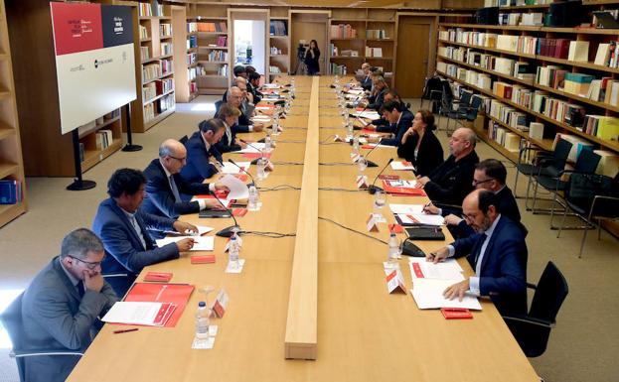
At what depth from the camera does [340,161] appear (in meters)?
5.67

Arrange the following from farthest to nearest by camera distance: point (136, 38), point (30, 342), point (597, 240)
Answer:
1. point (136, 38)
2. point (597, 240)
3. point (30, 342)

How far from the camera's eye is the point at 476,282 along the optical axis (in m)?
2.82

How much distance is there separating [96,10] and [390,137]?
4.13 m

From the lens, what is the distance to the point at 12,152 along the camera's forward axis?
598 cm

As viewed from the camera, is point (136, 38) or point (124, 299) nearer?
point (124, 299)

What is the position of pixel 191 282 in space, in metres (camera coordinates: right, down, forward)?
(-0.60, 0.47, 2.92)

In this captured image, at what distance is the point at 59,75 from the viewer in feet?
20.9

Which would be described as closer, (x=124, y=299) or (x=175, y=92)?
(x=124, y=299)

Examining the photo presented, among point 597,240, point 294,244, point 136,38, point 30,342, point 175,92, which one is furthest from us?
point 175,92

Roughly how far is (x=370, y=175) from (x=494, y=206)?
2.19m

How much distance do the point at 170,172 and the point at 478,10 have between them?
30.9 ft

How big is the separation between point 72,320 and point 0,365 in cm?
139

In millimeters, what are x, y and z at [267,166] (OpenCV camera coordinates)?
(-374, -222, 5125)

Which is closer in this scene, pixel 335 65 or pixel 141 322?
pixel 141 322

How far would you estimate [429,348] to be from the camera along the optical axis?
94.0 inches

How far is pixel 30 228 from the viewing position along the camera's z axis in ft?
18.6

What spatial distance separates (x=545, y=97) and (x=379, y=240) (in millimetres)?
5566

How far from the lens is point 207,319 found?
2.41m

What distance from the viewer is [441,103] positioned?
1218 cm

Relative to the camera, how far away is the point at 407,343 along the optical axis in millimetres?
2422

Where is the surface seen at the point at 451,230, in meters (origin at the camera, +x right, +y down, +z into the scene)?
(1.05, 0.29, 4.25)

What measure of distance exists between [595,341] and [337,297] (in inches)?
87.5
